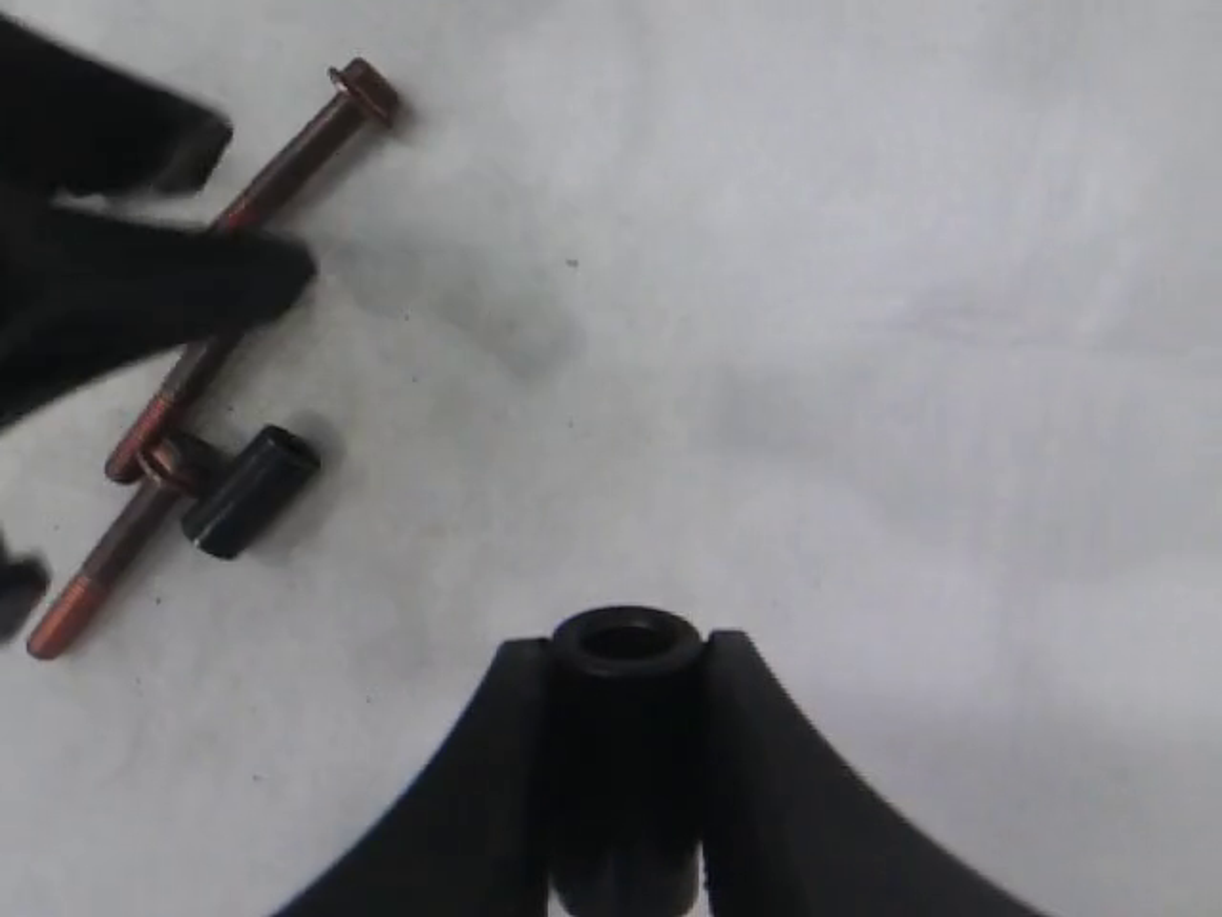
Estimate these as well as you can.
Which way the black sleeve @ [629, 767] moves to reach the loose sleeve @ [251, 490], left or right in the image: left.
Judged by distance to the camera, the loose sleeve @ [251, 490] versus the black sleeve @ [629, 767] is farther.
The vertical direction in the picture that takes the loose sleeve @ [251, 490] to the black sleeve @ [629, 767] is down.
